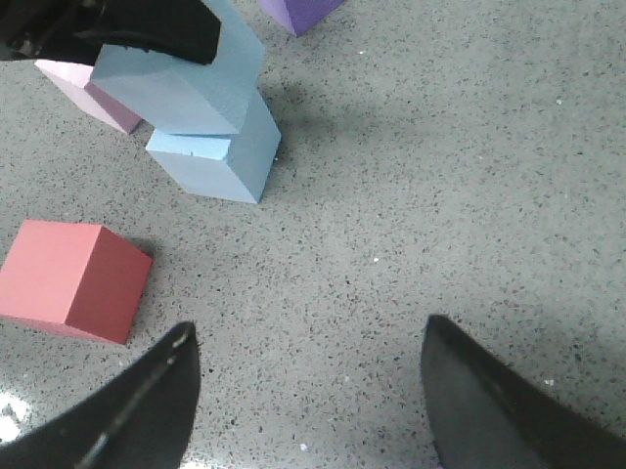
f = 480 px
**Question:** How far is the spot at [128, 231] from me, looking through this camera? Answer in a sentence.
**Answer:** Looking through the camera, the spot at [128, 231] is about 36.4 centimeters away.

**Question:** How far from the camera would you say the spot at [485, 451] is? Answer in a sentence.
**Answer:** The camera depth at the spot at [485, 451] is 8.2 centimeters.

**Question:** distance between the spot at [485, 451] and the spot at [189, 52]? Answer in a sentence.
**Answer:** Measured in 3D, the distance from the spot at [485, 451] to the spot at [189, 52] is 20.4 centimeters.

**Question:** Say the depth of the spot at [457, 282]. Answer in a sentence.
**Answer:** Along the camera's viewing axis, the spot at [457, 282] is 29.0 centimeters out.

**Question:** Compared to the spot at [189, 52], how much farther from the lens is the spot at [327, 294]? Answer in a sentence.
**Answer:** Relative to the spot at [189, 52], the spot at [327, 294] is further back by 8.2 centimeters.

**Question:** I'm trying to tell which is farther from the camera, the spot at [243, 449] or the spot at [201, 44]. Answer in a sentence.
**Answer:** Of the two, the spot at [243, 449] and the spot at [201, 44], the farther is the spot at [243, 449].

